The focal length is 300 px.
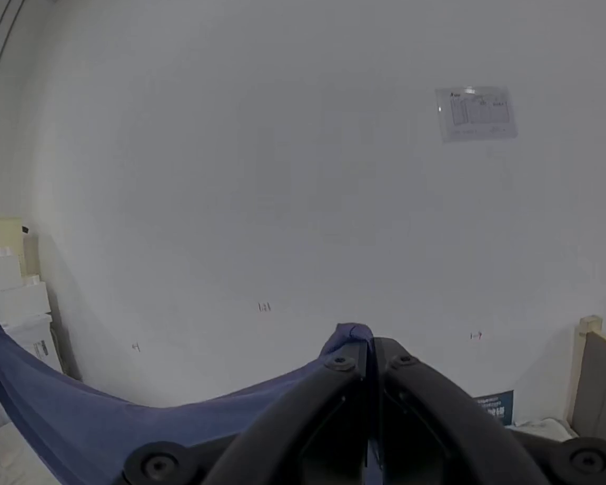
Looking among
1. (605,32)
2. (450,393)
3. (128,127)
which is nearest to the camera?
(450,393)

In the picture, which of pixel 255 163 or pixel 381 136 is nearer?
pixel 381 136

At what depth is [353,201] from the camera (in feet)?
2.606

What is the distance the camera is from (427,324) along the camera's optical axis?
29.83 inches

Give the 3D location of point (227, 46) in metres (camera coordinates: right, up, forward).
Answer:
(-0.302, 0.663, 0.888)

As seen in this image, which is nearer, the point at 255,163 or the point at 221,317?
the point at 255,163

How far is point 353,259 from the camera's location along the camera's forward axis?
806mm

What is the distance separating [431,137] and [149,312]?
113.5 cm

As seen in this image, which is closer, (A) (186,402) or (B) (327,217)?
(B) (327,217)

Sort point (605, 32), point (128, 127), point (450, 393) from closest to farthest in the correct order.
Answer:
1. point (450, 393)
2. point (605, 32)
3. point (128, 127)

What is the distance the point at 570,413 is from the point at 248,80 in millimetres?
1460

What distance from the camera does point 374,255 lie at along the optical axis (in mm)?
788

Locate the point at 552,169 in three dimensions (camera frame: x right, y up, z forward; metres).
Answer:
(0.683, 0.194, 0.612)

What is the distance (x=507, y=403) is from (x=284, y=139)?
1.060 m

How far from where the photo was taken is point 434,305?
29.46 inches

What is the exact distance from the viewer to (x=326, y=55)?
785mm

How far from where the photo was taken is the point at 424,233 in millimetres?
742

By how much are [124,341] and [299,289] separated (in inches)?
34.15

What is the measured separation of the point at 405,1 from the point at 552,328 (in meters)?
1.126

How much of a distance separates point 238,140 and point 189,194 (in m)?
0.244

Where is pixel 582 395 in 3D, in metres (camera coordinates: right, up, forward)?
(0.719, -0.463, 0.501)

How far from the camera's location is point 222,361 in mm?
964

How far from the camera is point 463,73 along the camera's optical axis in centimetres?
66.8
